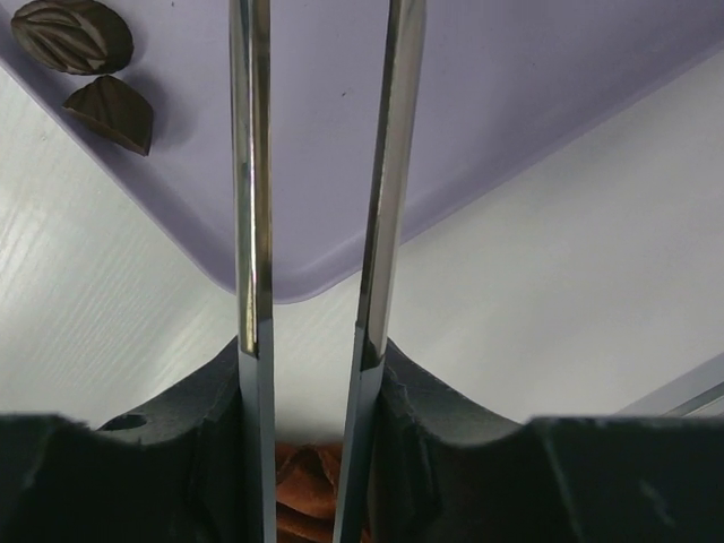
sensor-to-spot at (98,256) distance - 208mm
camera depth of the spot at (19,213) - 198mm
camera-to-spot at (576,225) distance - 193mm
